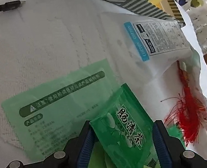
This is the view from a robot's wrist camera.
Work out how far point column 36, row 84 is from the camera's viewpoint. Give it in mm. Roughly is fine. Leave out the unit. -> 117
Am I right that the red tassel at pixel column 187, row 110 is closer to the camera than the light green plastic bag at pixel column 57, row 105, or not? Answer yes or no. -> No.
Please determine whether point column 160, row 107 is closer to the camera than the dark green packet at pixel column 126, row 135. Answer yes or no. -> No.
